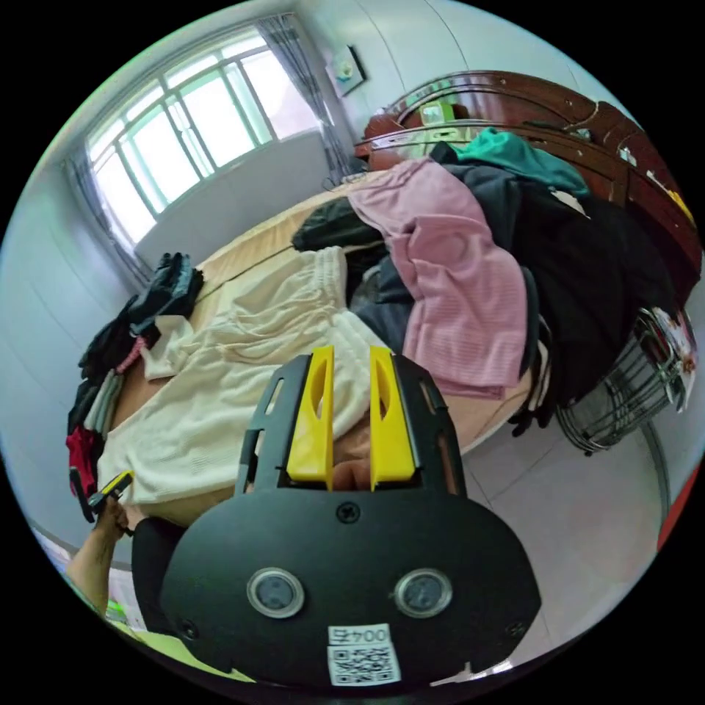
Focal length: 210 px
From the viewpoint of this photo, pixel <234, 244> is 134.7 centimetres away.
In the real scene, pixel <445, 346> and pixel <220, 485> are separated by 45.1 centimetres, point to point.
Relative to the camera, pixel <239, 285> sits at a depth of 78.5 centimetres.
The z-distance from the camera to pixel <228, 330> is 45.7 centimetres.
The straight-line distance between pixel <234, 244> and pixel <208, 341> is 137.1 centimetres.
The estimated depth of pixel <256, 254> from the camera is 96.4 centimetres.
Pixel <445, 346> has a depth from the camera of 29.9 centimetres.
